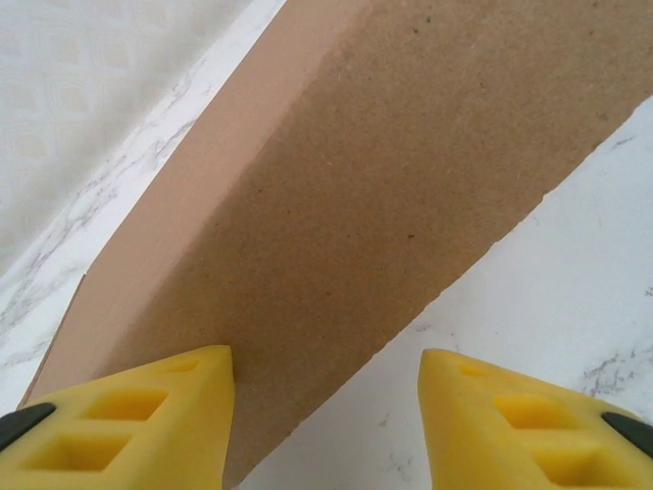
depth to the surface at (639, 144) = 19.4 centimetres.
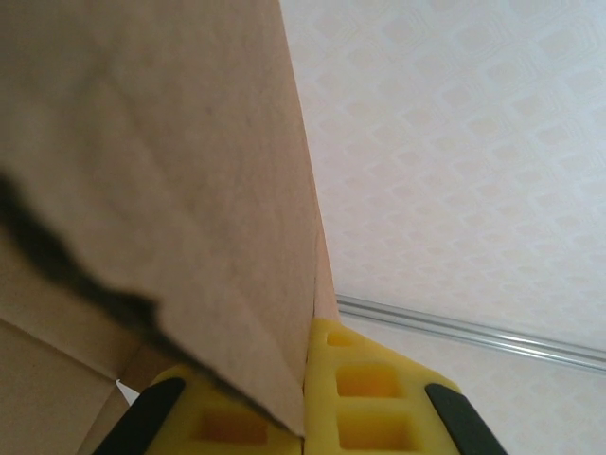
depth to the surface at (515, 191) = 46.8 centimetres.
